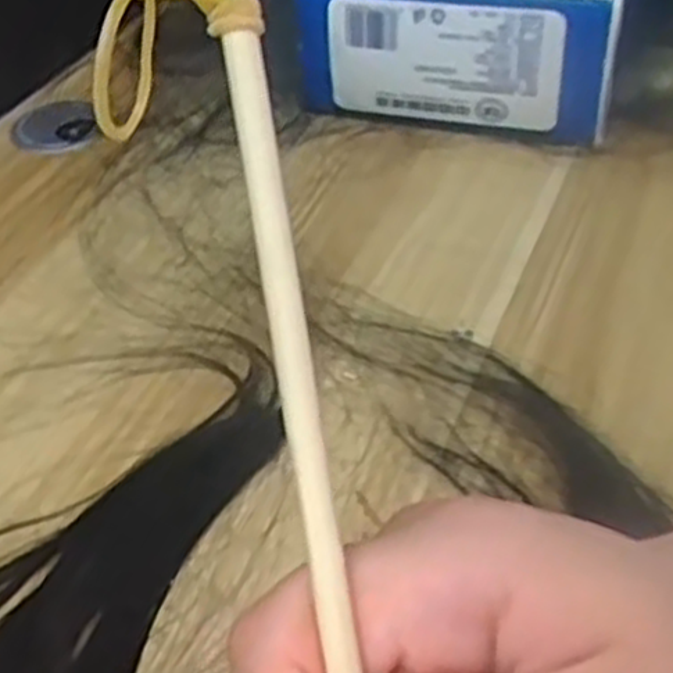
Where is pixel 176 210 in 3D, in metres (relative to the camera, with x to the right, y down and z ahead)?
(-0.087, -0.069, 0.563)

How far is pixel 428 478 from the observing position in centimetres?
41.5

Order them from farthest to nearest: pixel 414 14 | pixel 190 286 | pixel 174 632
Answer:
pixel 414 14, pixel 190 286, pixel 174 632

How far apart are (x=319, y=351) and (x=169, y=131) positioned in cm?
21.0

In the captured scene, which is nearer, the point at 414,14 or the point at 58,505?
the point at 58,505

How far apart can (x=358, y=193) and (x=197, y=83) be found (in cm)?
15.2

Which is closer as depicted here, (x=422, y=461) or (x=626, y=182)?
(x=422, y=461)

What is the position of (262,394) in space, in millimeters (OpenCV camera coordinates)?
(-31, 25, 445)

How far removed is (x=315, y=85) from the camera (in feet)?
2.034

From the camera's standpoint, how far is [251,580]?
1.257 feet

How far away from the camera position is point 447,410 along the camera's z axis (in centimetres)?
43.2

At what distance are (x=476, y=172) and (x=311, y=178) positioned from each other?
97mm

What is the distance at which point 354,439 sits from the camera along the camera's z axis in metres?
0.428

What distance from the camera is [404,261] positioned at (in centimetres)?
52.1

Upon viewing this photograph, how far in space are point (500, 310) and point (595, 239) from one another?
0.069m

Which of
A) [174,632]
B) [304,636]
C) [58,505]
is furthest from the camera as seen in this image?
[58,505]

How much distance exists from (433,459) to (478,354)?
2.50 inches

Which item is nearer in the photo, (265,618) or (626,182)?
(265,618)

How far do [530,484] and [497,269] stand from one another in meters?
0.160

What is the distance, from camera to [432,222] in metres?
0.551

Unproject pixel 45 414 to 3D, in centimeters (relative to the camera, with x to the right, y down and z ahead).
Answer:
(-12.7, 3.4, 45.1)

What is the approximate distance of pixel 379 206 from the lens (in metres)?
0.553

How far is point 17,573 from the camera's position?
0.387 m
